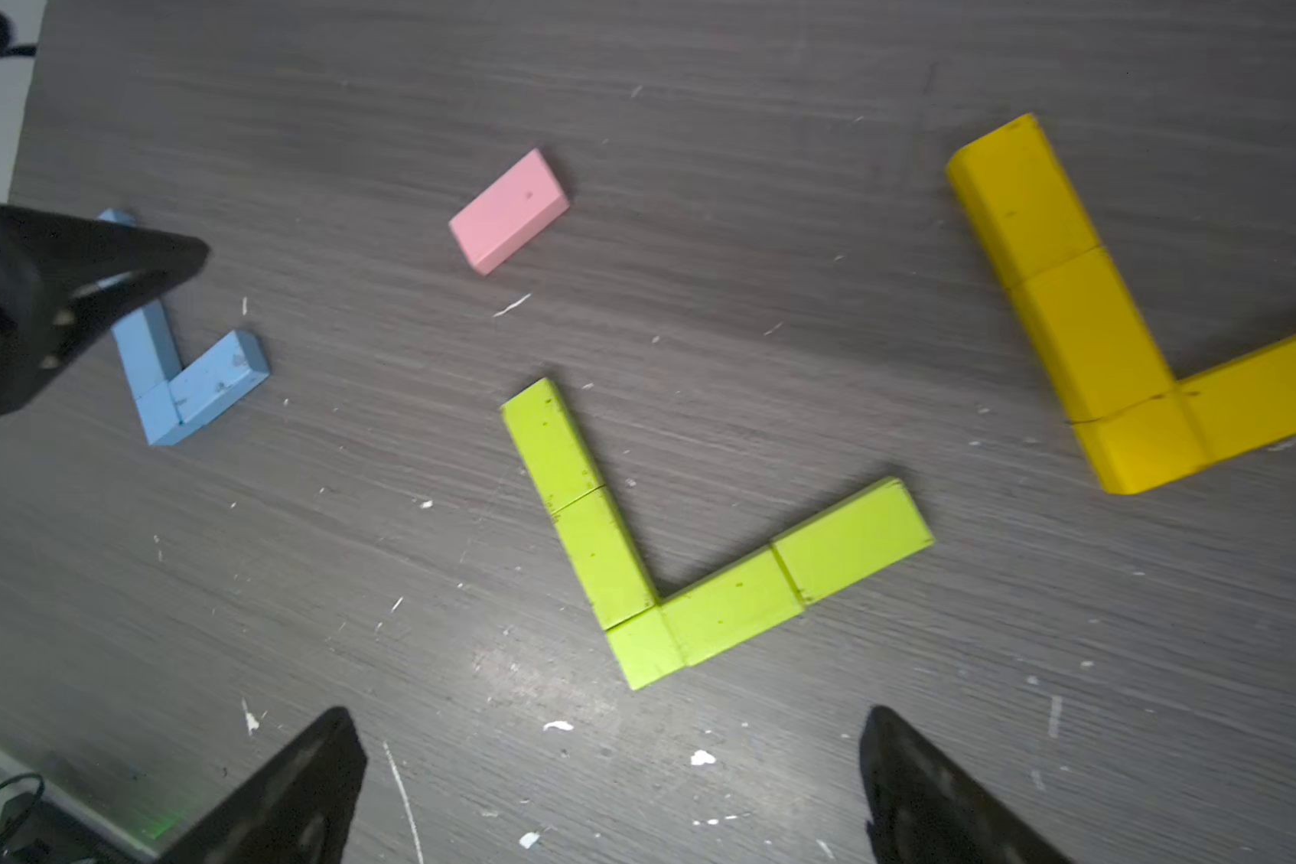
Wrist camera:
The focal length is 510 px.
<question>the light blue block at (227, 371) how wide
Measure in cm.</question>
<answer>3.5 cm</answer>
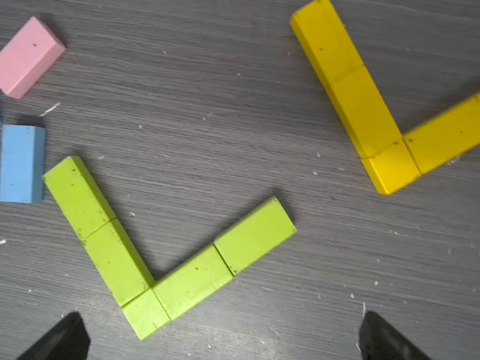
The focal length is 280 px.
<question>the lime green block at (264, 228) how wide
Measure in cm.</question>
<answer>3.1 cm</answer>
